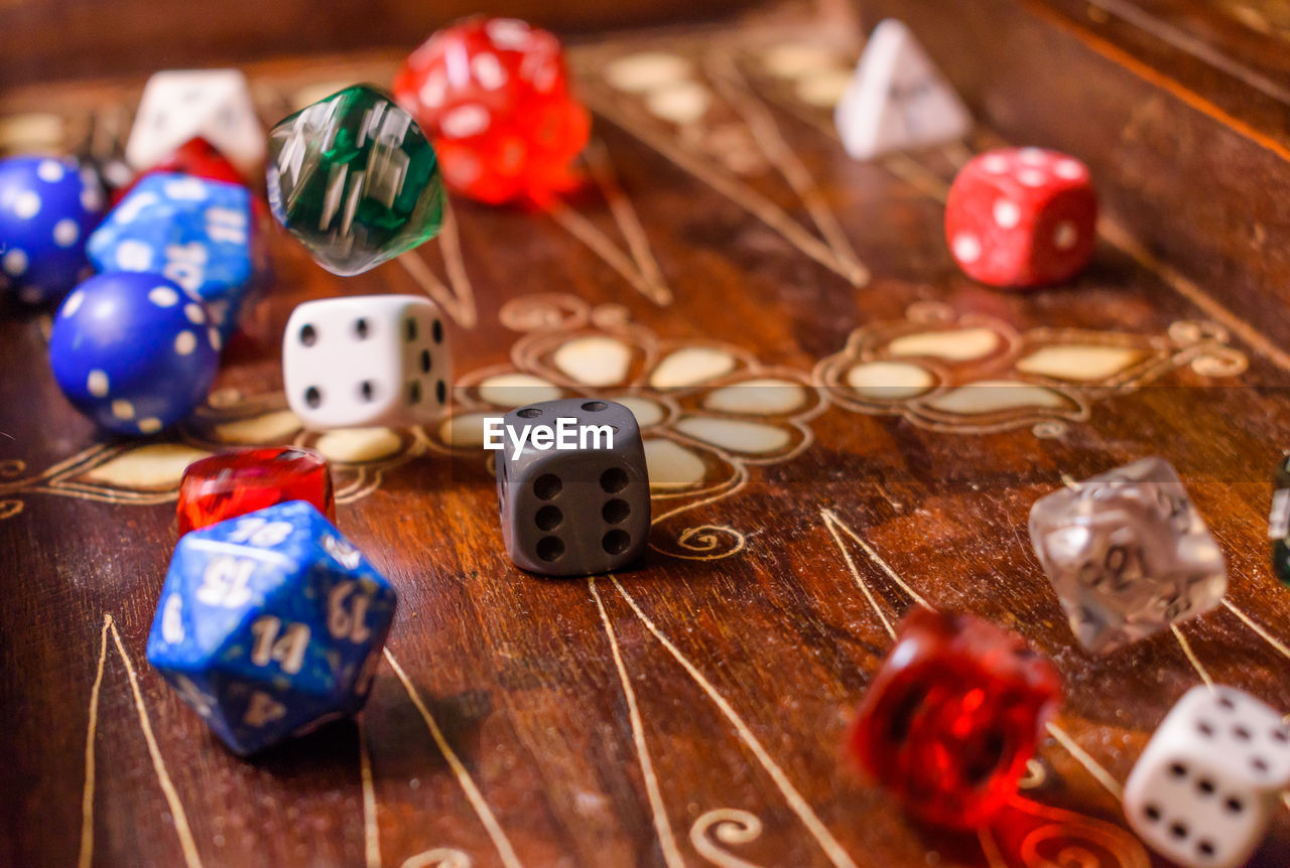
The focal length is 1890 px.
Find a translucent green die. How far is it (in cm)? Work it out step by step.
Location: (354, 179)
Endpoints: (306, 107), (403, 252)
Size in the image = sqrt((403 - 306)**2 + (252 - 107)**2) = 174 px
Physical size ~ 1.9 cm
Depth = focal length * physical size / size in the image = 1890 * 1.9 / 174 = 20.6 cm
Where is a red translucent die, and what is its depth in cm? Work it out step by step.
Location: (953, 717)
Endpoints: (915, 816), (990, 624)
Size in the image = sqrt((990 - 915)**2 + (816 - 624)**2) = 206 px
Physical size ~ 1.8 cm
Depth = focal length * physical size / size in the image = 1890 * 1.8 / 206 = 16.5 cm
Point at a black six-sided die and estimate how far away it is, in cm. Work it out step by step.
Location: (574, 490)
Endpoints: (569, 574), (579, 399)
Size in the image = sqrt((579 - 569)**2 + (574 - 399)**2) = 175 px
Physical size ~ 1.8 cm
Depth = focal length * physical size / size in the image = 1890 * 1.8 / 175 = 19.4 cm
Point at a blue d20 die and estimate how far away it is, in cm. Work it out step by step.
Location: (271, 624)
Endpoints: (191, 704), (349, 545)
Size in the image = sqrt((349 - 191)**2 + (704 - 545)**2) = 224 px
Physical size ~ 2.0 cm
Depth = focal length * physical size / size in the image = 1890 * 2.0 / 224 = 16.9 cm
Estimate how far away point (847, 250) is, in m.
0.27
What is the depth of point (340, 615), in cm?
17.1
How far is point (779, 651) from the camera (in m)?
0.19
